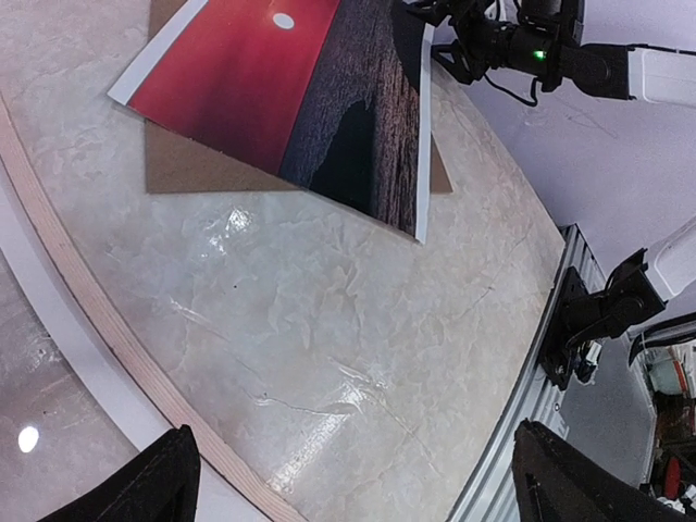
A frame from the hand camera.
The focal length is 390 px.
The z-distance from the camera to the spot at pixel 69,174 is 20cm.
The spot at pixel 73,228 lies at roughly 20cm from the camera.
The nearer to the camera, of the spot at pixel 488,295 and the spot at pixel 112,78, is the spot at pixel 112,78.
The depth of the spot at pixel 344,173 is 33cm.
